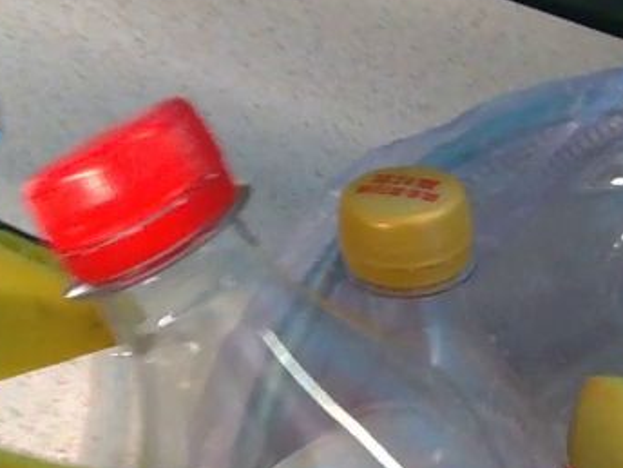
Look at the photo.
Can you confirm the yellow cap located at (404, 216) lies to the right of the end effector? Reply YES or NO.
YES
Horizontal alignment with the red cap located at (118, 204) requires moving which way, left or right?
The answer is left.
How far is the red cap located at (118, 204) displaced vertically from the end effector's aim, in the end effector frame?
A correction of 2.0 centimetres up.
